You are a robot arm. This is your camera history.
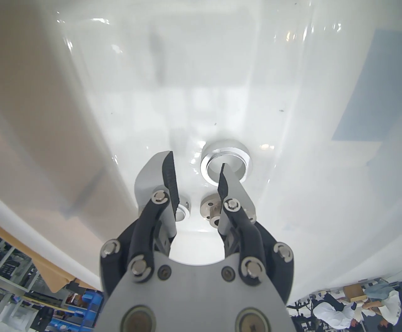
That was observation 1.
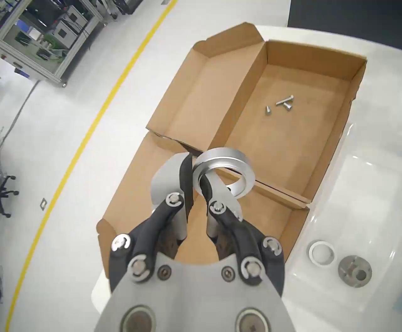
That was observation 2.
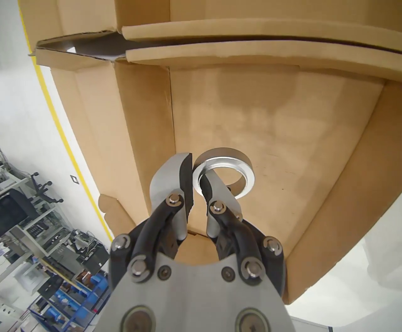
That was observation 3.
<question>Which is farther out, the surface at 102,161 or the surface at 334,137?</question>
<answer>The surface at 102,161.</answer>
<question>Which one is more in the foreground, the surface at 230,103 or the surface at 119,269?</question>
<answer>The surface at 119,269.</answer>
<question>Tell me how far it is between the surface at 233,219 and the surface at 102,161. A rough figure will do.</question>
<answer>36 cm.</answer>
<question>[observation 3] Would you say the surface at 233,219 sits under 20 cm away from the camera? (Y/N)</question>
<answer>Y.</answer>
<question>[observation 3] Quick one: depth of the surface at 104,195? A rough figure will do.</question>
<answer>42 cm.</answer>
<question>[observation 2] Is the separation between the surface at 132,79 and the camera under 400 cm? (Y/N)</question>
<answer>Y.</answer>
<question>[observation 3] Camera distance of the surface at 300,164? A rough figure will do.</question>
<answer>17 cm.</answer>
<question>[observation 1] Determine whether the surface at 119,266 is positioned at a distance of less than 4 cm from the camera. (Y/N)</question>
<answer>N.</answer>
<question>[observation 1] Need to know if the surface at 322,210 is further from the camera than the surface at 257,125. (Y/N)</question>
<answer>Y.</answer>
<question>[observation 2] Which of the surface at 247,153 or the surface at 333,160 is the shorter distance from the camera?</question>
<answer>The surface at 333,160.</answer>
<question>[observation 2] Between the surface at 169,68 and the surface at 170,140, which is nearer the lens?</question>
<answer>The surface at 170,140.</answer>
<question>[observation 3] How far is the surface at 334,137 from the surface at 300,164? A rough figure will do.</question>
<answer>4 cm.</answer>
